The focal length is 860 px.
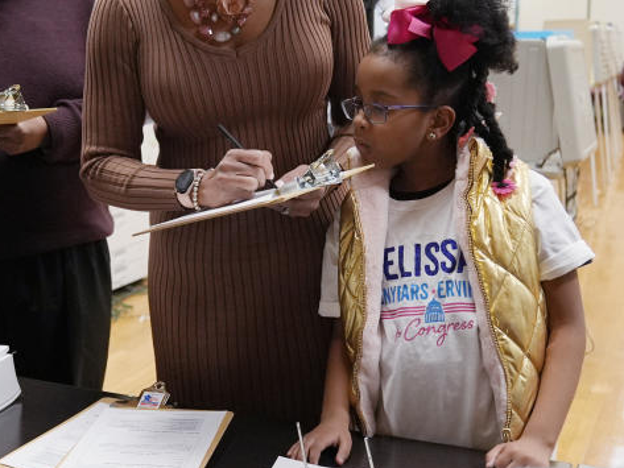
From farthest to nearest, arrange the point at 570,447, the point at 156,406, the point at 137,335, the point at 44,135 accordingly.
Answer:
the point at 137,335 > the point at 570,447 > the point at 44,135 > the point at 156,406

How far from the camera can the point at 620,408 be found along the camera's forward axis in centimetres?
333

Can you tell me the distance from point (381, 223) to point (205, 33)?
43 centimetres

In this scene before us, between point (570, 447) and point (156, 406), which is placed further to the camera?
point (570, 447)

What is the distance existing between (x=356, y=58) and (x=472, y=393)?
59 centimetres

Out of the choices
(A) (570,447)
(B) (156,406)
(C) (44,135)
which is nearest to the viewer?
(B) (156,406)

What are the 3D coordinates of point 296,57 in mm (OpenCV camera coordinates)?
(-27, -292, 1410)

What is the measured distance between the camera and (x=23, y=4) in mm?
1687

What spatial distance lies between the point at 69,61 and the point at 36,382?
671 millimetres

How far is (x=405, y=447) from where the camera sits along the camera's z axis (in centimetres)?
123

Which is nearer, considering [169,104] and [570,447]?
[169,104]

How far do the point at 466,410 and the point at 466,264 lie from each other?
23 centimetres

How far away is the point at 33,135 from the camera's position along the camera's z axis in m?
1.56

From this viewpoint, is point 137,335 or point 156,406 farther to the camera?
point 137,335

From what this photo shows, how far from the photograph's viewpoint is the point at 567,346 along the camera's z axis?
52.8 inches

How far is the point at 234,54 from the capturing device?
1390 mm

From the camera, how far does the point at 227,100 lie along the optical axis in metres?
1.40

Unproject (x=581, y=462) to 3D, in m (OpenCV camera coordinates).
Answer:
(0.83, 0.71, 2.85)

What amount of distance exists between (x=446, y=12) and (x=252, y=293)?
54 cm

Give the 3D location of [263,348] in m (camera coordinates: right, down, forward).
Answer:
(-0.08, 0.19, 1.47)

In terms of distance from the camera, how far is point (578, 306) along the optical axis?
1.36 metres

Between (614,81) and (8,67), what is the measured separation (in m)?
7.77

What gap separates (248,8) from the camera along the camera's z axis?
1.41 metres
